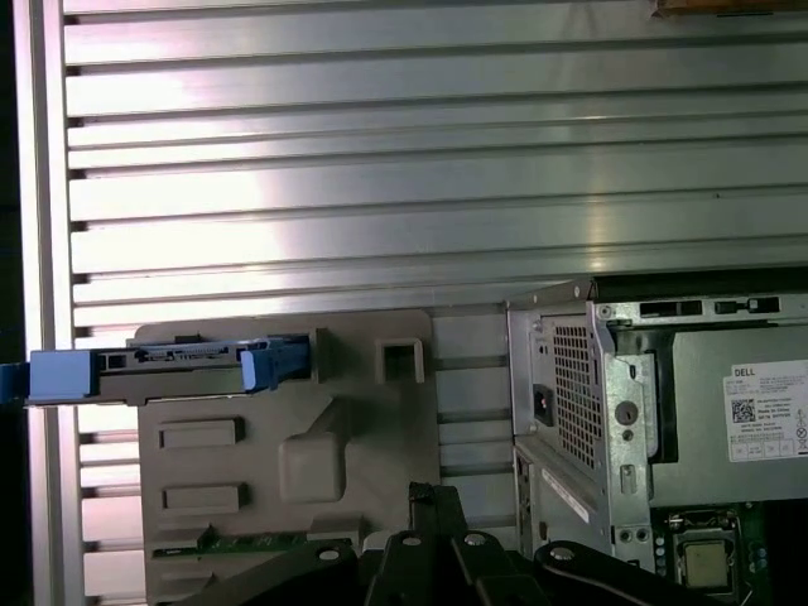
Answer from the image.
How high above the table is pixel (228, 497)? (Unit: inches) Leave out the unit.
0.7

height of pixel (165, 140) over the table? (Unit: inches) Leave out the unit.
0.0

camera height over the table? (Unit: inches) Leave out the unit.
14.7

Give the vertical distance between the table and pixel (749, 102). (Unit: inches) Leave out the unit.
0.0

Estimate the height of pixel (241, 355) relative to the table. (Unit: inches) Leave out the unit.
6.4

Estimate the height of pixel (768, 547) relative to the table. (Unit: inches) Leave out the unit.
0.8

